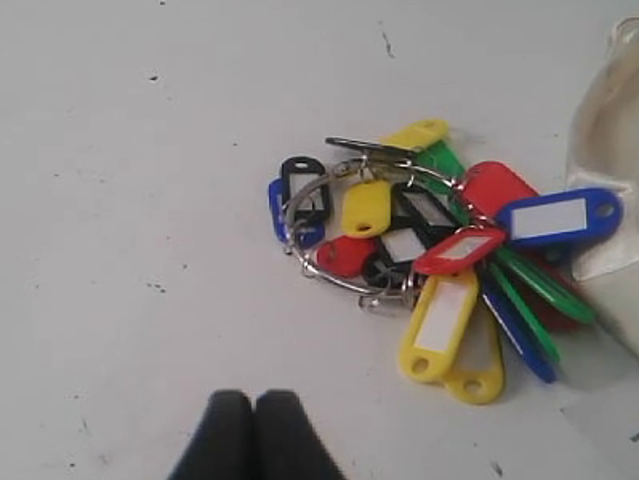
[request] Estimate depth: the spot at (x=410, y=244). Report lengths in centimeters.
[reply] about 31.6 cm
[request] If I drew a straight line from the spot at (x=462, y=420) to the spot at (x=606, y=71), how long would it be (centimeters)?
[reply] about 18.3 cm
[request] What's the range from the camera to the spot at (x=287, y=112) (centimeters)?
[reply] about 40.3 cm
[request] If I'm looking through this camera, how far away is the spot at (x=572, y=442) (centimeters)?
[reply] about 27.0 cm
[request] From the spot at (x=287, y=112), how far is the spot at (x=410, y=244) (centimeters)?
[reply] about 12.2 cm
